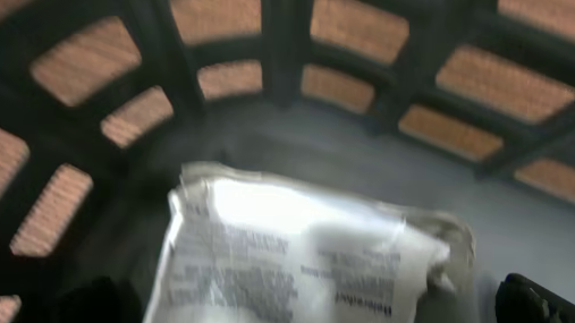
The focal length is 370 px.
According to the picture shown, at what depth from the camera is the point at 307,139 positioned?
0.12m

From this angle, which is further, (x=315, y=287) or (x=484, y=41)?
(x=315, y=287)

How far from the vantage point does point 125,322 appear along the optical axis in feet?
0.34

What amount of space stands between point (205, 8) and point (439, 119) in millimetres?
63

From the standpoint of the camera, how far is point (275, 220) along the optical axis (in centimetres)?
9.7

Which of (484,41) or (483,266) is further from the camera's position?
(483,266)

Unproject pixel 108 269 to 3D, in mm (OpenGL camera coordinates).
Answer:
(-50, -30, -105)

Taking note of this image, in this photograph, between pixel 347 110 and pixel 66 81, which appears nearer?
pixel 66 81

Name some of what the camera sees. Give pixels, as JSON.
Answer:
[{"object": "white printed packet", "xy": [299, 268]}]

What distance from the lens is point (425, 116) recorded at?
0.10 m

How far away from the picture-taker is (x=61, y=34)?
0.07m

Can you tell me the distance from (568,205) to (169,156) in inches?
4.73

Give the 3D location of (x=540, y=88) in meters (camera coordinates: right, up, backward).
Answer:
(0.052, 0.015, -0.072)

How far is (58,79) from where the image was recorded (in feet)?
0.24

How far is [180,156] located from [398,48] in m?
0.07

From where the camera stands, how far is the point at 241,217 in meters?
0.10

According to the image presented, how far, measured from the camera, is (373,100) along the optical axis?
3.87 inches
